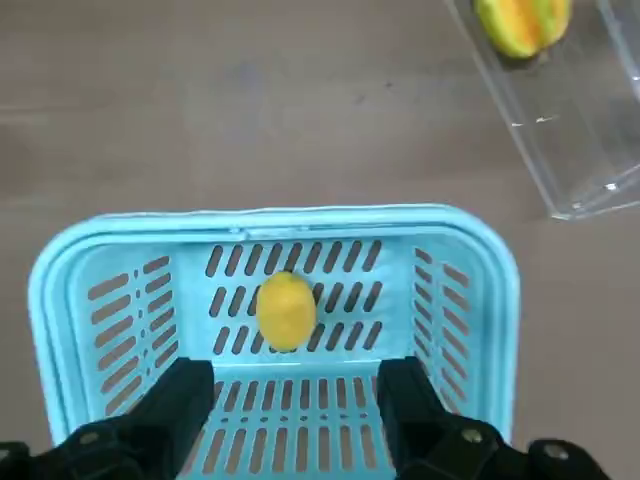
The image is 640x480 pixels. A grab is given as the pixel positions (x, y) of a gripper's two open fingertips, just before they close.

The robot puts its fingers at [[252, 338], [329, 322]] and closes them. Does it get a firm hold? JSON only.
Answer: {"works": true}

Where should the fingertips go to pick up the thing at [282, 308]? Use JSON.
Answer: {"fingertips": [[251, 329], [298, 264]]}

